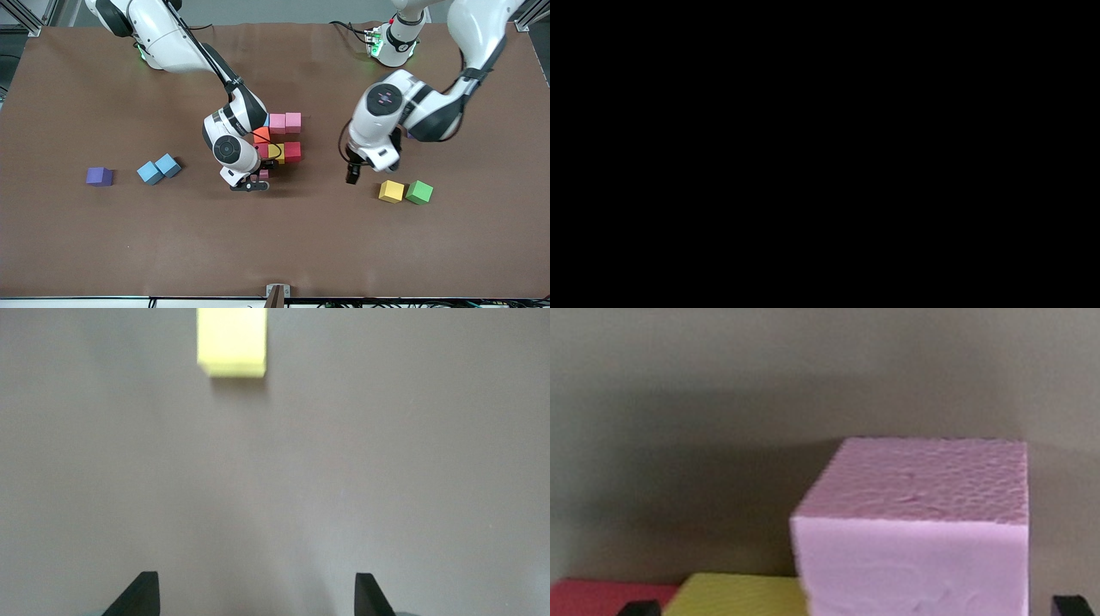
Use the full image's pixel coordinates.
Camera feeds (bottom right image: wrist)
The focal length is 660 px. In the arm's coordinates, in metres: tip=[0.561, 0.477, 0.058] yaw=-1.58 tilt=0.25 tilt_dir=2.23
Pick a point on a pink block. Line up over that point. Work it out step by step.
Pink block: pixel (914, 580)
Spot straight below the gripper: (858, 609)
Gap right in the image: about 0.015 m
Gap up in the image: about 0.011 m
Image right, in the arm's axes = (cos(yaw), sin(yaw)) = (cos(-1.58), sin(-1.58)) = (-0.009, -1.000)
Image up, in the arm's axes = (-sin(yaw), cos(yaw)) = (1.000, -0.009)
Move = gap right * image right + gap up * image up = 0.015 * (-0.009, -1.000) + 0.011 * (1.000, -0.009) = (0.011, -0.015) m
Goal = tip + move = (0.561, 0.477) + (0.011, -0.015) = (0.572, 0.462) m
Distance to move = sqrt(0.011^2 + (-0.015)^2) = 0.019 m
Lined up to begin with (within 0.02 m)? 0.019 < 0.02, so yes
